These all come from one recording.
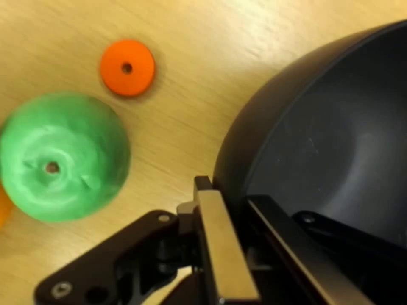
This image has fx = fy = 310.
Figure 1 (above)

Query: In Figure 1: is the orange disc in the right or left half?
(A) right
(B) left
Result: (B)
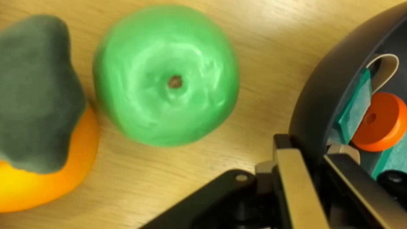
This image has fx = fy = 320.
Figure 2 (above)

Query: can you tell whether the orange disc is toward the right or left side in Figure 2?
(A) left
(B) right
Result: (B)
